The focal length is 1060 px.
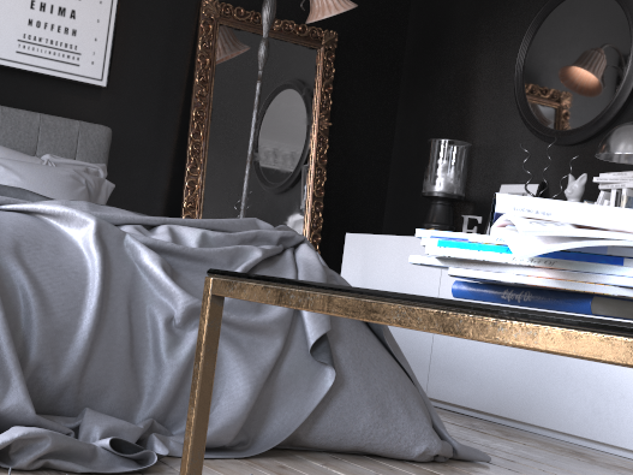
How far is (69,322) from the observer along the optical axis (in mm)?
3114

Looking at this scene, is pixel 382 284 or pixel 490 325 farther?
pixel 382 284

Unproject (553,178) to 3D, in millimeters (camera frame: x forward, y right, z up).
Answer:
(6004, 1303, 325)

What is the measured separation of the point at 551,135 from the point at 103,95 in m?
2.55

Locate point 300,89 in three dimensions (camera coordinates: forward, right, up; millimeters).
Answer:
(6802, -102, 941)

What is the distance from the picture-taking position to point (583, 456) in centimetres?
445

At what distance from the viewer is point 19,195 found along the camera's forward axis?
12.1 ft

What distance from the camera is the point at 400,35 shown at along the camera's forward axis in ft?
23.9

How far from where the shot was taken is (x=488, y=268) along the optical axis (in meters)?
1.22

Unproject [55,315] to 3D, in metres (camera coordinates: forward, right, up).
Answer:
(3.10, -0.77, -0.23)

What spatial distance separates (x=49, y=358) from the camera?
3.03m

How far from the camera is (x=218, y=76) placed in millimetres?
6473

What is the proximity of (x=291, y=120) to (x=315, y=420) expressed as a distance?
3.50 metres

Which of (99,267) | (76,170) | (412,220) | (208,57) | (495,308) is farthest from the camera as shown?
(412,220)

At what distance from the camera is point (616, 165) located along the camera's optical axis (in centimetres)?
564

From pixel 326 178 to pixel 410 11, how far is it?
4.53ft

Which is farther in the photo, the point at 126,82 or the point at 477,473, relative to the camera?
the point at 126,82

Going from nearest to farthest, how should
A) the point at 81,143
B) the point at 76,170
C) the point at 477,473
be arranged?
the point at 477,473 < the point at 76,170 < the point at 81,143

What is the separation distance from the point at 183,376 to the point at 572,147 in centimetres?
333

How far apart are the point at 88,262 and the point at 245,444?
30.0 inches

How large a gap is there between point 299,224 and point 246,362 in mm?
3405

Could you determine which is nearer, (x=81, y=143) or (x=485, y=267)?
(x=485, y=267)

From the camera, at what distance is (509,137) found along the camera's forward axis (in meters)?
6.34
